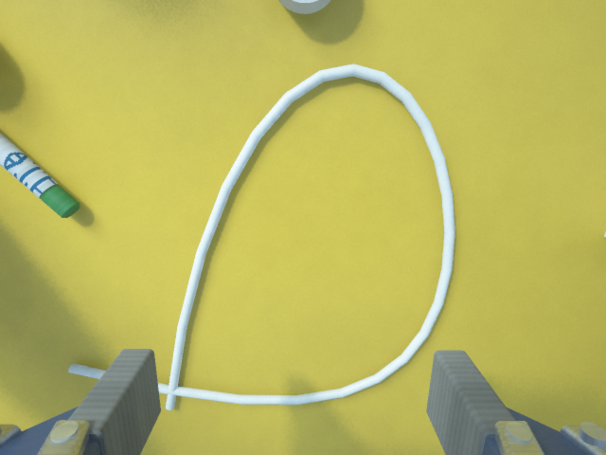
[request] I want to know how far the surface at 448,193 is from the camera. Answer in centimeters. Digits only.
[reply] 14.5
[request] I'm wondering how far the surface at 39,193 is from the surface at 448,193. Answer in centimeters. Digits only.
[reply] 16.3
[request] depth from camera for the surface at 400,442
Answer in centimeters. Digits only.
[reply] 18.9
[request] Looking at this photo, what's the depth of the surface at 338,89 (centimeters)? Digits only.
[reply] 13.7
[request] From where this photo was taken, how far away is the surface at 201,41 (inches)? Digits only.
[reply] 5.2
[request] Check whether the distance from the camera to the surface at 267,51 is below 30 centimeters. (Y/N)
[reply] Y.
